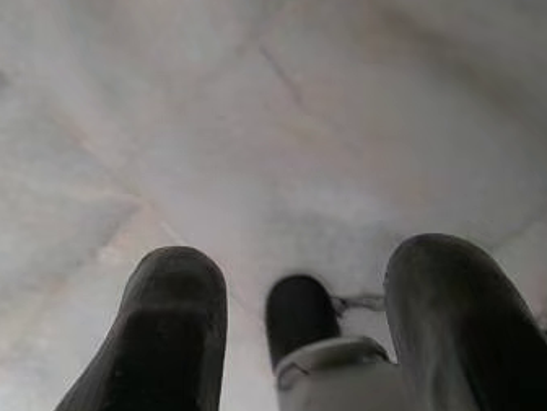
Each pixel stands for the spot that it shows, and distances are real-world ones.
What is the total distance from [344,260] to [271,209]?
0.086 m

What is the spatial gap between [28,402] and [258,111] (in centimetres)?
36.0

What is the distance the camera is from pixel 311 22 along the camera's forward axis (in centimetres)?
64.3

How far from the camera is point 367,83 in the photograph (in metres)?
0.643

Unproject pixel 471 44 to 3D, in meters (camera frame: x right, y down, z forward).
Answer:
(0.190, -0.154, 0.645)

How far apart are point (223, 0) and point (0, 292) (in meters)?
0.354

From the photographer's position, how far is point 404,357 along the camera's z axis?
8.9 centimetres

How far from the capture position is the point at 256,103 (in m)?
0.640

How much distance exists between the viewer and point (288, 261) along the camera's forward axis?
637 millimetres

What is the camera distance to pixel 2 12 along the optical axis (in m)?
0.640

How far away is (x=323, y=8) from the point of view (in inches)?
25.35

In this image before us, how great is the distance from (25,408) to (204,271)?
0.593 m

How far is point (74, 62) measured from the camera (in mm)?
639

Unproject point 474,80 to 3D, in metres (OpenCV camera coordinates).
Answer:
(0.193, -0.119, 0.644)

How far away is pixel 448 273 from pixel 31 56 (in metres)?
0.626

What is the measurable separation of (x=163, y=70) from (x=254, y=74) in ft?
0.287

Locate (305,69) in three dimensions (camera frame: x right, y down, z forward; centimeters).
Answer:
(3.0, -13.0, 64.2)

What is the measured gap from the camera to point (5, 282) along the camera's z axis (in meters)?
0.633
